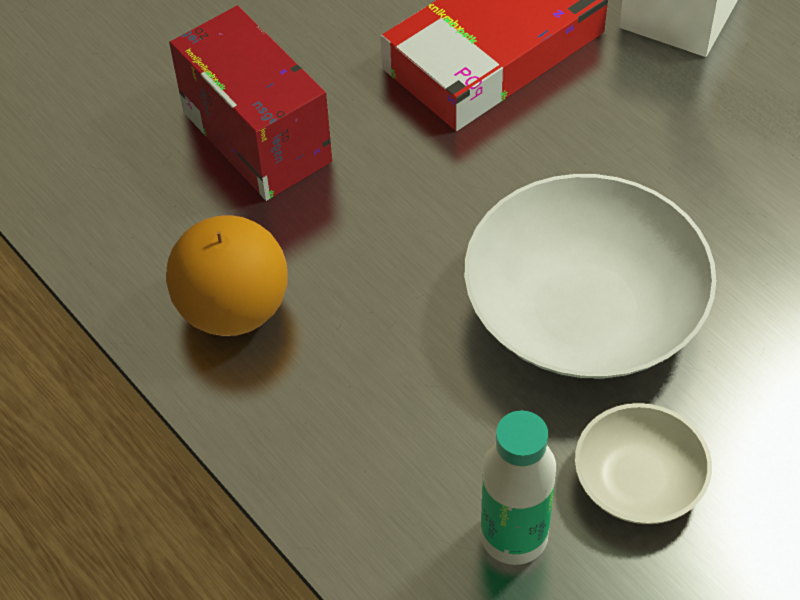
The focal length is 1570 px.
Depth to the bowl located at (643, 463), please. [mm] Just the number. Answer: 1042
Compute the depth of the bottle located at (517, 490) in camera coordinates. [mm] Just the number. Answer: 930
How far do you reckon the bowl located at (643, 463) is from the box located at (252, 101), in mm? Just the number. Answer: 379
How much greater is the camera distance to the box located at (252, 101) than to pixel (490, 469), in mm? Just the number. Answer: 200
